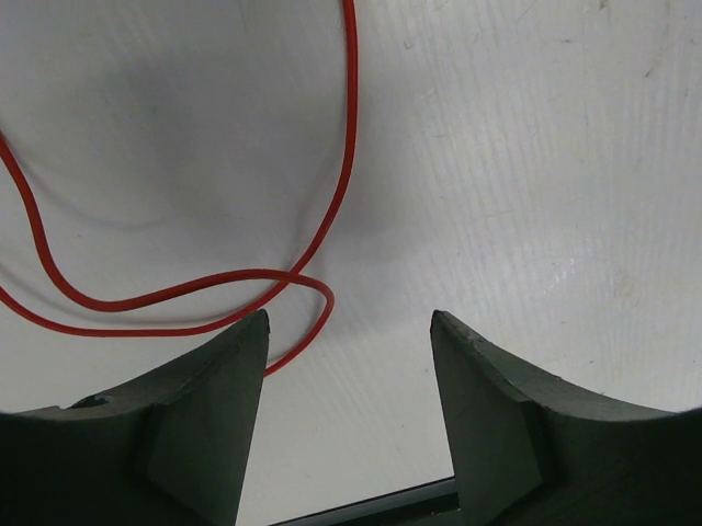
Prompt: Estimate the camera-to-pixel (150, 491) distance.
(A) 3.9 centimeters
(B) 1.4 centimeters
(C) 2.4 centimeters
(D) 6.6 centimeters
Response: (D)

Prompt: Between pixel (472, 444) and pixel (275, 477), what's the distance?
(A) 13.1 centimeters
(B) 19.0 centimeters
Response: (B)

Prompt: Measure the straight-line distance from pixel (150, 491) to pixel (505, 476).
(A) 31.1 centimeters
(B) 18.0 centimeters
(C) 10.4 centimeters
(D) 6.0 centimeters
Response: (D)

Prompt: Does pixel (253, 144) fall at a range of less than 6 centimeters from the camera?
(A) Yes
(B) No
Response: (B)

